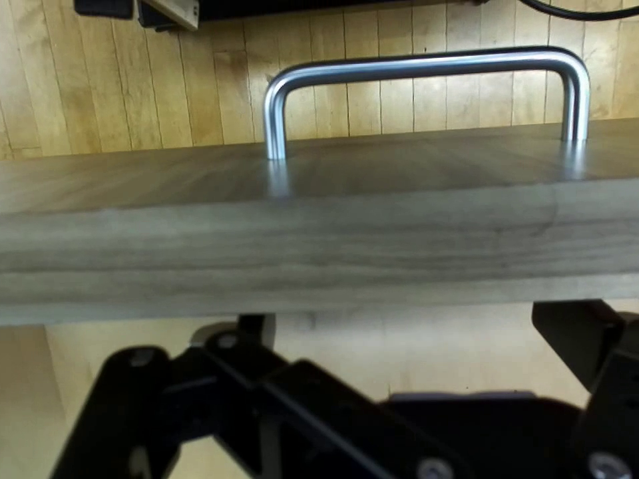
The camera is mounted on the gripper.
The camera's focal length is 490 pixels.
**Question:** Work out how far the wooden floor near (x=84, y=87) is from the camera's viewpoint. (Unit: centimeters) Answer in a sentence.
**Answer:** Relative to the camera, the wooden floor near (x=84, y=87) sits at a depth of 87.6 cm.

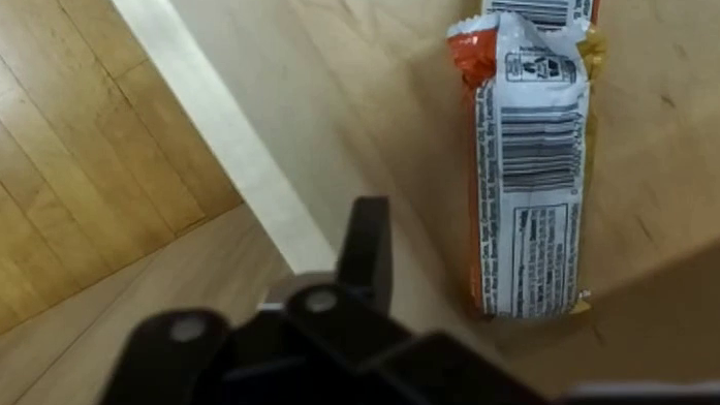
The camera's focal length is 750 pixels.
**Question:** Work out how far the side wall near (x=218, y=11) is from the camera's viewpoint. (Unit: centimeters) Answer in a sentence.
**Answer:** Relative to the camera, the side wall near (x=218, y=11) sits at a depth of 21.2 cm.

